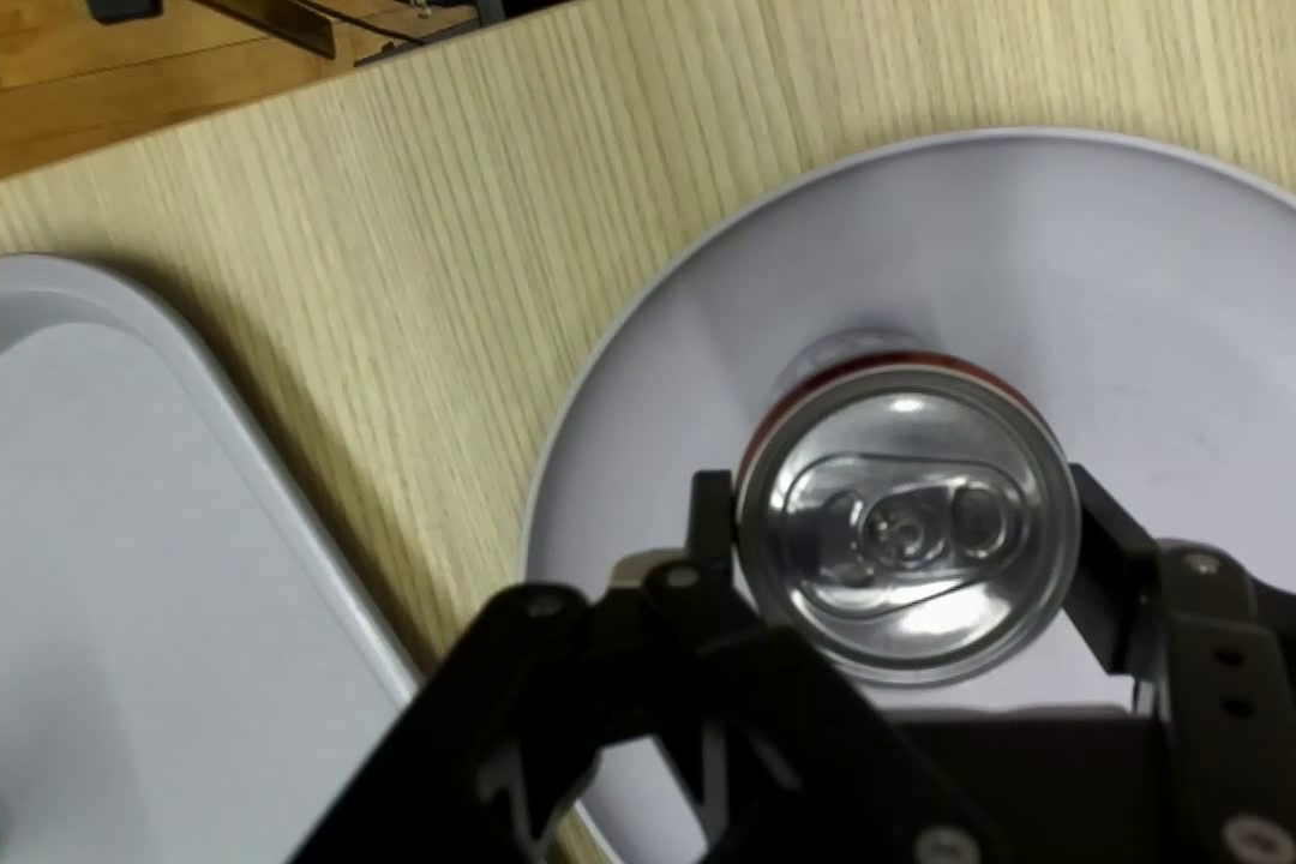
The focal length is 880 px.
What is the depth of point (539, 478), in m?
0.245
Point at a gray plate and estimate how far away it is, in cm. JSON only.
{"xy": [1229, 358], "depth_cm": 23.1}
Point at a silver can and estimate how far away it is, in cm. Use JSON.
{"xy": [909, 523], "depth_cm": 14.6}
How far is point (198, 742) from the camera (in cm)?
28.8
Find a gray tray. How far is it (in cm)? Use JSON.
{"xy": [184, 679], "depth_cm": 28.4}
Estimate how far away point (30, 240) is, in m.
0.263
